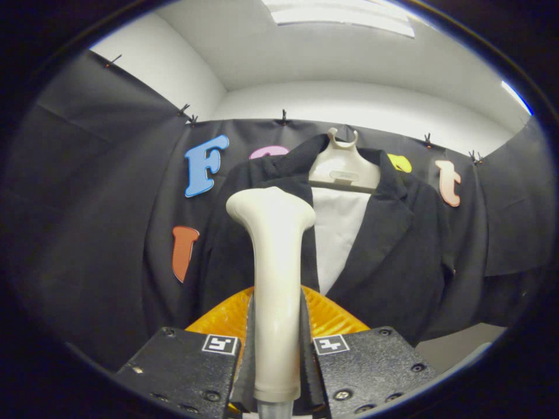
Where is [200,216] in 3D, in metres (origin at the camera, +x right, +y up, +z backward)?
(-0.350, -0.036, -0.783)

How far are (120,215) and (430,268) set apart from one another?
99.3cm

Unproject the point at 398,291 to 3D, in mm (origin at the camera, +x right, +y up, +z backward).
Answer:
(156, -122, -186)

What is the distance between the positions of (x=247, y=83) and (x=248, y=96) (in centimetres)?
36.7

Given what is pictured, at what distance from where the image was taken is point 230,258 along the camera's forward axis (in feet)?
0.768

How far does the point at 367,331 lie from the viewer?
62 millimetres

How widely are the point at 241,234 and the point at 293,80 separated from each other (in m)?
2.183

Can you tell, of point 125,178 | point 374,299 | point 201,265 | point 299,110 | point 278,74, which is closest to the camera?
point 374,299

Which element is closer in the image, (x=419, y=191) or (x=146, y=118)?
(x=419, y=191)

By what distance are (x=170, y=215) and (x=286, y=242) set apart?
84.7 cm

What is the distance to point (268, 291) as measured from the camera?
0.354 feet

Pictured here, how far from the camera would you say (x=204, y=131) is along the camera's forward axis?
0.979 m

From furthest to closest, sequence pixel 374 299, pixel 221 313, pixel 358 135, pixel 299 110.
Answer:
pixel 299 110 → pixel 358 135 → pixel 374 299 → pixel 221 313

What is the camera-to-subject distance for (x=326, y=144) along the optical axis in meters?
0.321

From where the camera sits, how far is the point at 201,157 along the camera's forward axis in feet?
2.907

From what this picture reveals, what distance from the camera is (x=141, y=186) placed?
0.700 m

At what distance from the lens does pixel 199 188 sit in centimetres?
81.1

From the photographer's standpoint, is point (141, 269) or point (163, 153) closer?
point (141, 269)

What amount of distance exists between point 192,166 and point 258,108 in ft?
3.663

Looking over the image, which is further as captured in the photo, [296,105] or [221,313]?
[296,105]

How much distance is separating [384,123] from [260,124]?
34.24 inches

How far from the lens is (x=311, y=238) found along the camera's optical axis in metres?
0.230

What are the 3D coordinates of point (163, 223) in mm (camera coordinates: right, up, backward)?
(-549, -75, -767)
